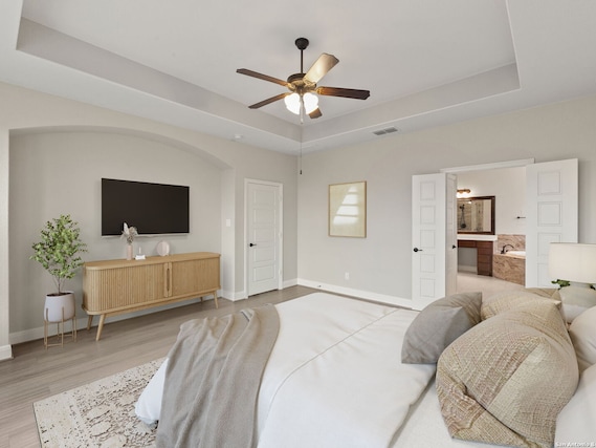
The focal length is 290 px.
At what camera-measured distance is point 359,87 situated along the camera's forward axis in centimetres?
359

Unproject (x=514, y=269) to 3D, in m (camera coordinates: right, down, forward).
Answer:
(4.60, 0.95, 6.01)

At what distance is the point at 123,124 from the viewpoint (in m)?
3.71

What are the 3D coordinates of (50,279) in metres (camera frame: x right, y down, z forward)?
(-2.88, 0.65, 3.55)

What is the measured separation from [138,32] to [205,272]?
296 cm

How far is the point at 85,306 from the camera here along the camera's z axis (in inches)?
139

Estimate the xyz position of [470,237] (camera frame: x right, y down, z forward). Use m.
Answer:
(4.36, 0.34, 7.19)

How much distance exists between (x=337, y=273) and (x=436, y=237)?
193cm

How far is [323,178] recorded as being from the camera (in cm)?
559

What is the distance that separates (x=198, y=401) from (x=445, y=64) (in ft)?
11.9

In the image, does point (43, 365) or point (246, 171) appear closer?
point (43, 365)

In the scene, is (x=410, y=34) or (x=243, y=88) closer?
(x=410, y=34)

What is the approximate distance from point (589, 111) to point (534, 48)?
1.53 metres

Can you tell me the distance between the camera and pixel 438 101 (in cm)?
352

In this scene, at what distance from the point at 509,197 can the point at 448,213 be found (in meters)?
4.14

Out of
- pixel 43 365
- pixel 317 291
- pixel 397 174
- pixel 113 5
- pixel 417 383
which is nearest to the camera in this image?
pixel 417 383

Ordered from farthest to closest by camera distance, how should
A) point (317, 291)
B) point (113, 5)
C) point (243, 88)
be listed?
point (317, 291), point (243, 88), point (113, 5)

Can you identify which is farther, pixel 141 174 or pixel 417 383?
pixel 141 174

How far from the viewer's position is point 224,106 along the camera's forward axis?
3.90 metres

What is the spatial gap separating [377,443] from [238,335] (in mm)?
1024

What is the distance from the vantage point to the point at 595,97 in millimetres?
2993

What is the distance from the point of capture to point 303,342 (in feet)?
5.40

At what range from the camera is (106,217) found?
12.8ft
